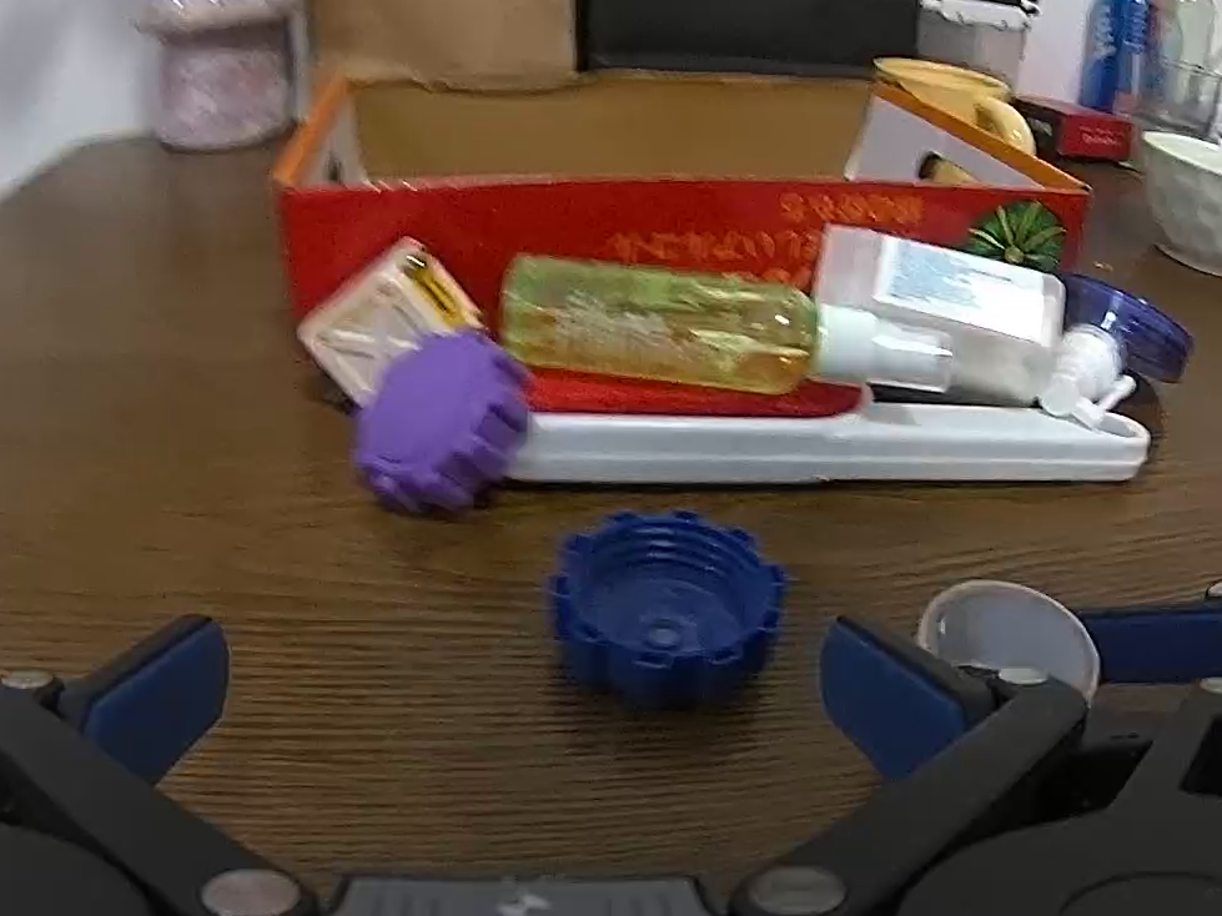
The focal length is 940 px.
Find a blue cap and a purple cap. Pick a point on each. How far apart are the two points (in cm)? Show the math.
Blue cap: at (667, 607), depth ≈ 21.5 cm
Purple cap: at (443, 421), depth ≈ 25.1 cm
Gap in the image plane ≈ 7.0 cm
Depth gap = 25.1 - 21.5 = 3.6 cm
Total distance = √(gap in the image plane² + depth gap²) = √(7.0² + 3.6²) = 7.9 cm
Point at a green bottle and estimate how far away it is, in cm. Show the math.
Position in the image: (657, 320)
Edge pixels: (502, 305), (951, 359)
Apparent size = √((951 - 502)² + (359 - 305)²) = 452 px
Physical size ≈ 13.0 cm
Distance = focal length × physical size / apparent size = 940 × 13.0 / 452 = 27.0 cm
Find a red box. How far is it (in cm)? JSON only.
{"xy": [657, 227], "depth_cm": 32.8}
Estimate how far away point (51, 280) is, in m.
0.43
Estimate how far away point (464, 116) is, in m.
0.52
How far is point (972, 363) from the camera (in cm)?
27.5
